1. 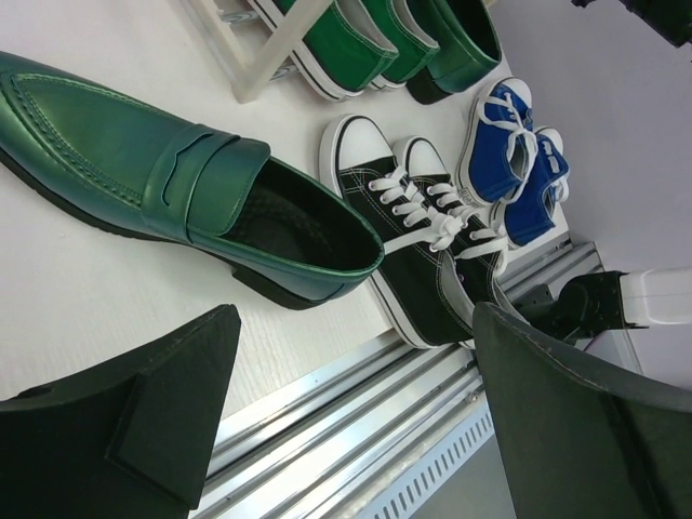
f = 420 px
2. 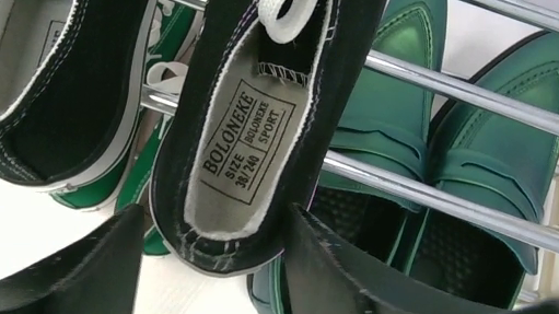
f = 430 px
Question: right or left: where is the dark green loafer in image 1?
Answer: left

